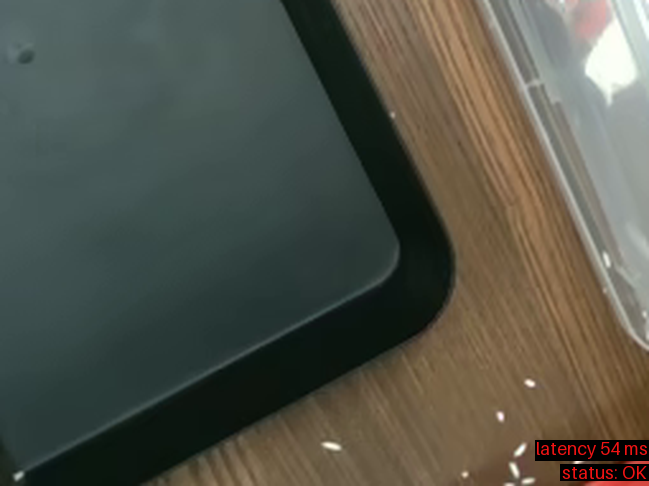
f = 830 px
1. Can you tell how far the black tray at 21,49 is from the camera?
~27.5 centimetres
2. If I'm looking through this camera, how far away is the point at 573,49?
~27.2 centimetres
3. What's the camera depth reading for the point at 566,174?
~29.6 centimetres
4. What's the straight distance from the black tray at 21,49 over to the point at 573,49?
~18.3 centimetres
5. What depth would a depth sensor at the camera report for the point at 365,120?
~28.6 centimetres
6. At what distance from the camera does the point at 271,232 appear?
~29.1 centimetres
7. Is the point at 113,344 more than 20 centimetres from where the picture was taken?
Yes
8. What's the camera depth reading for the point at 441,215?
~29.6 centimetres
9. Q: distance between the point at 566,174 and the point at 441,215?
~4.9 centimetres
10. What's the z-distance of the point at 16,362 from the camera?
~29.0 centimetres
